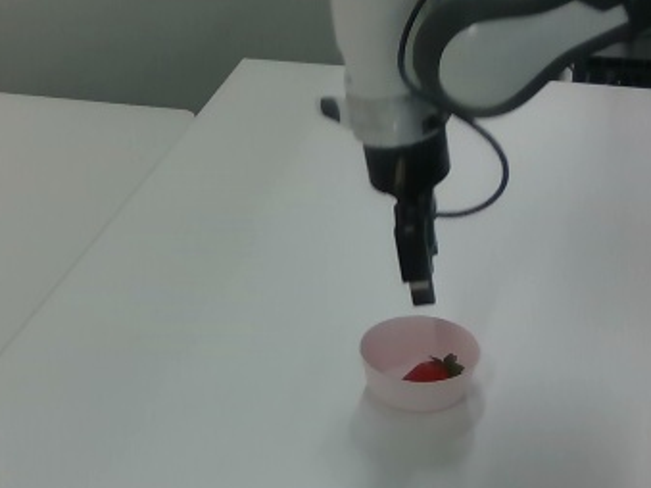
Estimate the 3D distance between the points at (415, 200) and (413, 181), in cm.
2.0
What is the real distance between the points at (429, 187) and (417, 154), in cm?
3.7
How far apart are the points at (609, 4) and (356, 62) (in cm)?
22.2
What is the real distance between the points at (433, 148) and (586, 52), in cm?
19.5
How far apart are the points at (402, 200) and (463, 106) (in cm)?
17.4
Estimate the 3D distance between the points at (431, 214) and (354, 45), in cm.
18.6
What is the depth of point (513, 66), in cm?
86.1
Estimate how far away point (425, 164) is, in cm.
103.9
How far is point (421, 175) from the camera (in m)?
1.04
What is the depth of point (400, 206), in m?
1.07
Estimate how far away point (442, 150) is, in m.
1.05
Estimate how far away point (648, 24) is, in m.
0.84
